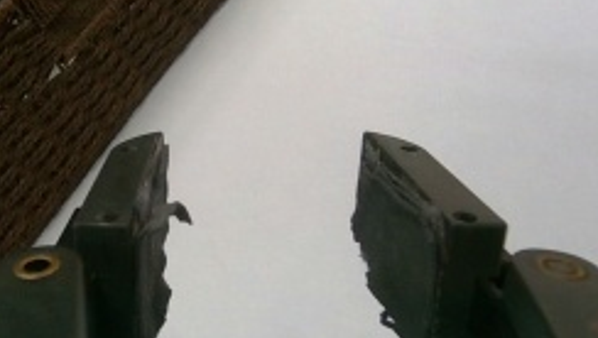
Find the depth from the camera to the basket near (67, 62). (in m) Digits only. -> 0.325
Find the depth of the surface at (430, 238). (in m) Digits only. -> 0.084
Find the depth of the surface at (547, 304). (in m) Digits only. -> 0.070
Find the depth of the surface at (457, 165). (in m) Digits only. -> 0.241
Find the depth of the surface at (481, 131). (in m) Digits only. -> 0.245
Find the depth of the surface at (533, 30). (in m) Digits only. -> 0.263
